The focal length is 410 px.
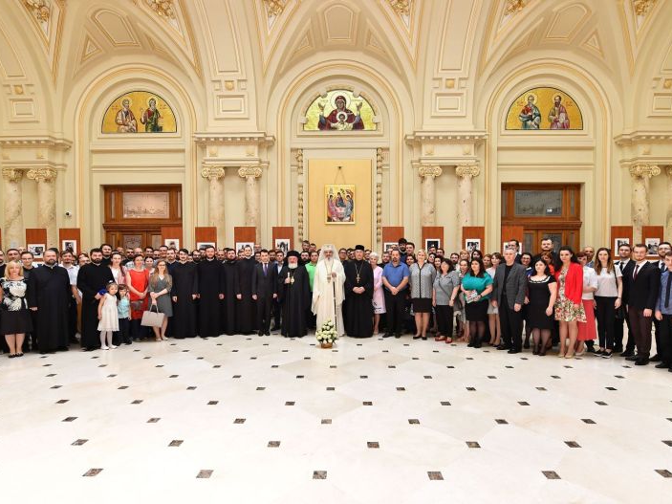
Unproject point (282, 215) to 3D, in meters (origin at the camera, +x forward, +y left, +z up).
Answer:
(13.26, 1.72, 1.18)

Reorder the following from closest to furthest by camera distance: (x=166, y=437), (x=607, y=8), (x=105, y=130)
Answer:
(x=166, y=437) → (x=607, y=8) → (x=105, y=130)

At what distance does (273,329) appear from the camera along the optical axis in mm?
9147

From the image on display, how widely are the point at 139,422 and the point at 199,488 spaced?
60.0 inches

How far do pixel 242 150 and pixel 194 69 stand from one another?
10.1 feet

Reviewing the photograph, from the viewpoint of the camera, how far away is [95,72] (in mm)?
13418

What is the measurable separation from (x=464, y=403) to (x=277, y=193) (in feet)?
32.3

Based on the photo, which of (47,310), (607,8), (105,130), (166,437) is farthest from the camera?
(105,130)

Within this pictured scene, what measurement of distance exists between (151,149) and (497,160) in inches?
443

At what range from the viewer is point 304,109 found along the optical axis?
1352 cm

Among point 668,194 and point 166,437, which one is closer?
point 166,437

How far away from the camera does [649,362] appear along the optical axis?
6.28m

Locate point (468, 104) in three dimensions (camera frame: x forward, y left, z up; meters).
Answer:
(12.37, -4.05, 4.48)

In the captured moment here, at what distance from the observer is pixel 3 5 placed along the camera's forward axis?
1151cm

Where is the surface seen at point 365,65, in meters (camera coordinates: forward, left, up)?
(13.22, -0.96, 6.04)

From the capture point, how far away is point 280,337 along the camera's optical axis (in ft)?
27.5

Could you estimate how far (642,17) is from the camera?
1152 centimetres

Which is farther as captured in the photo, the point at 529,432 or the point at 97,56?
the point at 97,56

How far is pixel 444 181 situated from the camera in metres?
12.7

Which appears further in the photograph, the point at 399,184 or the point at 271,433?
the point at 399,184

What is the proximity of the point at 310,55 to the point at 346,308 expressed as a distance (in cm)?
895

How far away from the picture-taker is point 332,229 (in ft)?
43.4

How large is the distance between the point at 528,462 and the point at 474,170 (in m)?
10.3
